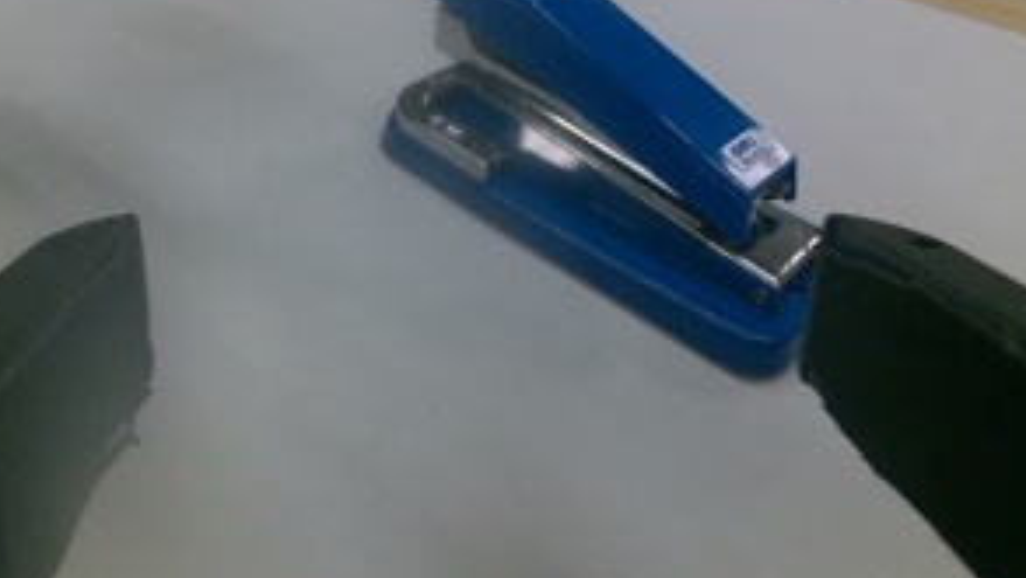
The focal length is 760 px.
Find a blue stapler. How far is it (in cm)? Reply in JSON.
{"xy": [572, 134], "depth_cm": 20.2}
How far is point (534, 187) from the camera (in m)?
0.208
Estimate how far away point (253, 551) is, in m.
0.142
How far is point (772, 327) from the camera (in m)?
0.170
